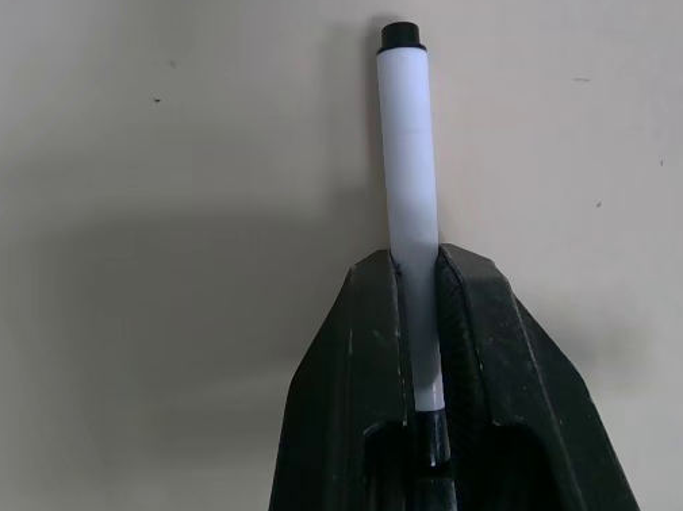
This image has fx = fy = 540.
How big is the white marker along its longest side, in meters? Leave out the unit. 0.069
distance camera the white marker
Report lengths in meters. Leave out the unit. 0.095
